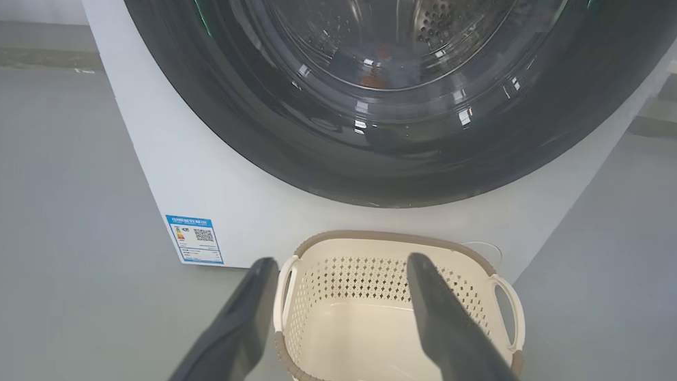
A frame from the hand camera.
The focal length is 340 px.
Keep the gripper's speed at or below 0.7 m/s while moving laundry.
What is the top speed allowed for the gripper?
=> 0.7 m/s
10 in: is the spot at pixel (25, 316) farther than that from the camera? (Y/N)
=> Y
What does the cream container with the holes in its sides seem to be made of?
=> Plastic
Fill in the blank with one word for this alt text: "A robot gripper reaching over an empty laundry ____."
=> basket
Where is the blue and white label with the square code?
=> On the washer's lower left front
